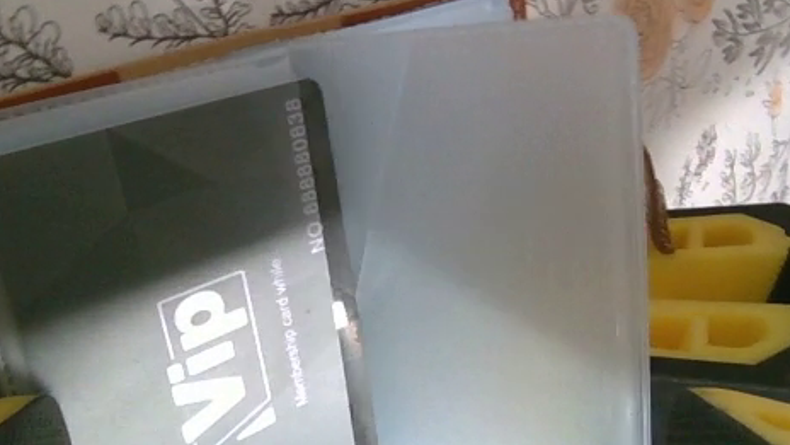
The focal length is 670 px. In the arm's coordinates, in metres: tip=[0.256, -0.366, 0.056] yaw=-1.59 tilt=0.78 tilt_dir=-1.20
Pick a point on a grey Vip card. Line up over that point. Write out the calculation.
Grey Vip card: pixel (164, 246)
Spot straight below the gripper: (259, 364)
Offset right in the image ≈ -0.014 m
Offset up in the image ≈ 0.023 m
Image right, in the arm's axes = (cos(yaw), sin(yaw)) = (cos(-1.59), sin(-1.59)) = (-0.019, -1.000)
Image up, in the arm's axes = (-sin(yaw), cos(yaw)) = (1.000, -0.019)
Move = offset right · image right + offset up · image up = -0.014 · (-0.019, -1.000) + 0.023 · (1.000, -0.019) = (0.023, 0.014) m
Goal = tip + move = (0.256, -0.366) + (0.023, 0.014) = (0.279, -0.352) m
Distance to move = √(0.023² + 0.014²) = 0.027 m
Lined up before moving (within 0.02 m)? 0.027 ≥ 0.02, so no
